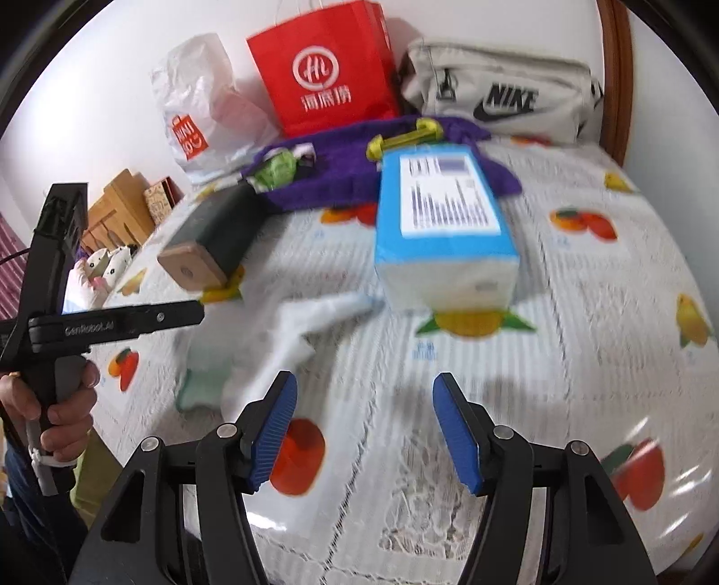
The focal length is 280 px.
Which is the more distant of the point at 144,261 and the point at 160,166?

the point at 160,166

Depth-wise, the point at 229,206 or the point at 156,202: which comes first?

the point at 229,206

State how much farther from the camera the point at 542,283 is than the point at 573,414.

62 mm

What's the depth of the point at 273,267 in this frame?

268 mm

